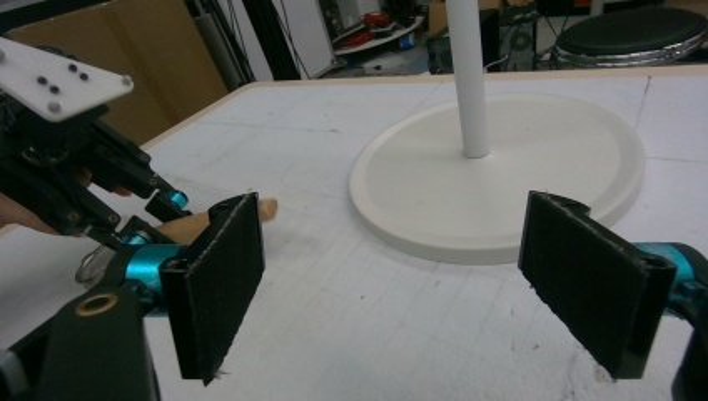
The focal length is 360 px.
Question: which one is more distant pixel x=75, y=117 or pixel x=159, y=94
Answer in a sentence.
Answer: Seen from the camera, of pixel x=75, y=117 and pixel x=159, y=94 the further one is pixel x=159, y=94.

Question: How much further from the camera does pixel x=545, y=30 appear to be than pixel x=74, y=79 (centimetres)? A rough figure will do. Answer in a sentence.
Answer: From the viewpoint, pixel x=545, y=30 is farther than pixel x=74, y=79 by approximately 178 centimeters.

Question: Could you estimate how far pixel x=359, y=55 is from the camera (centimetres)? A rough figure will do. Tell me briefly.
Answer: The z-distance from the camera to pixel x=359, y=55 is 289 centimeters.

Question: From this vantage point, how far off is pixel x=177, y=149 (centimetres)? A rough figure will do. Tell me briefly.
Answer: The picture puts pixel x=177, y=149 at a depth of 52 centimeters.

Question: Range to pixel x=505, y=124 (centimetres)? A rough figure will do. Answer in a sentence.
Answer: From the look of it, pixel x=505, y=124 is 30 centimeters from the camera.

Question: How much distance lies between pixel x=159, y=94 and pixel x=74, y=79, point to point (centimetres)? A rough figure will do. Answer in a sentence.
Answer: The segment joining pixel x=159, y=94 and pixel x=74, y=79 has a length of 189 centimeters.

